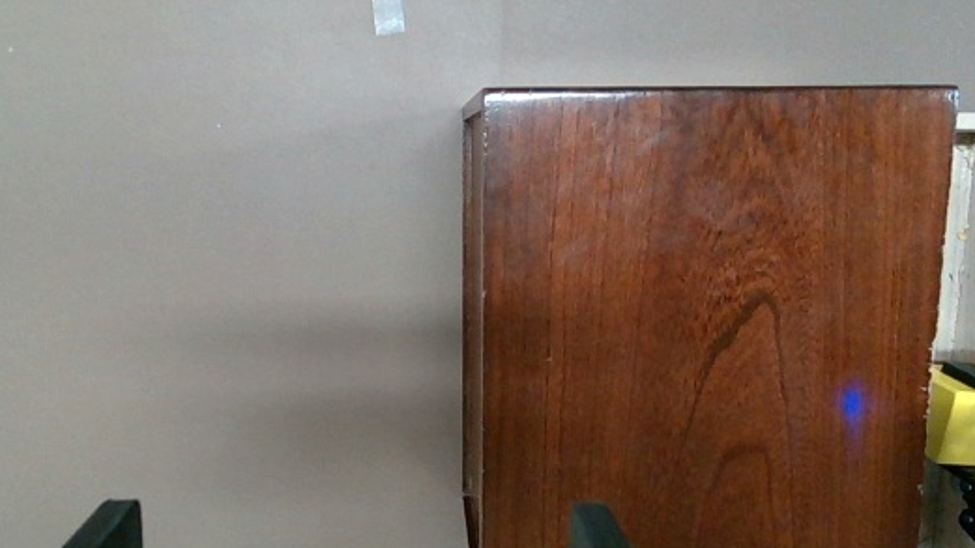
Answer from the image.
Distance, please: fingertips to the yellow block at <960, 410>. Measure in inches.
18 inches
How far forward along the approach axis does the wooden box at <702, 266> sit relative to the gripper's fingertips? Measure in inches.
9 inches
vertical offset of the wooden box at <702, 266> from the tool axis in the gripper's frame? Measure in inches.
1 inch up
